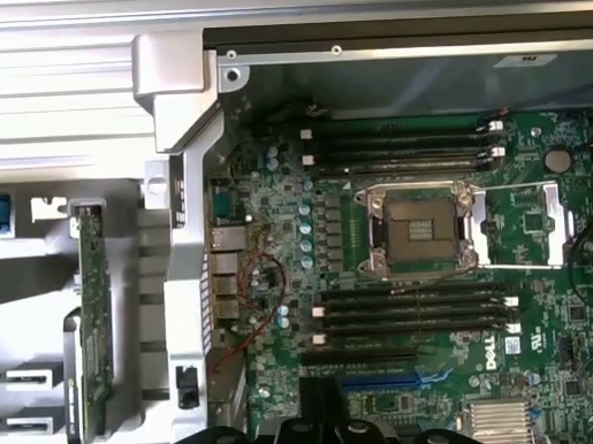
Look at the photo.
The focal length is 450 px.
how far is it the point at (418,239) to the point at (266,278)
Measure in mm. Leave out the unit.

125

What's the camera's distance to the point at (485,330) (mm)? Leave out the unit.

362

How far is the point at (485,330) from the CPU socket at (418,229) (mm)? Leave out the unit.

95

Please report the distance between the lens and the CPU socket at (418,229). Measure in mm. Leave out the unit.

365

Is the point at (266,278) nearer than 560 mm to the camera or not? (yes/no)

yes

